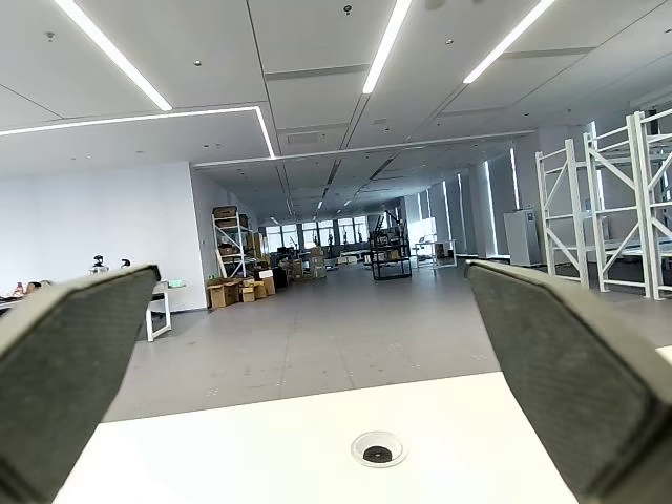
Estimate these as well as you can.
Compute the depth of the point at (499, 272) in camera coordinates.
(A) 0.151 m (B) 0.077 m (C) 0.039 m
(B) 0.077 m
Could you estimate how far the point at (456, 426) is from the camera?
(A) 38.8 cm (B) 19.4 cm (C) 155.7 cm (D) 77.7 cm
(A) 38.8 cm
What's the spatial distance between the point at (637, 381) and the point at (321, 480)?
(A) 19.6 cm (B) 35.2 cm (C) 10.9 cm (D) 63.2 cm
(B) 35.2 cm
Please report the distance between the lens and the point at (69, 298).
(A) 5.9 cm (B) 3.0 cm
(A) 5.9 cm
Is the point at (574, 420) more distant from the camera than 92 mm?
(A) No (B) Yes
(A) No
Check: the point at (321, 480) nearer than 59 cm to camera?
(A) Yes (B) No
(A) Yes
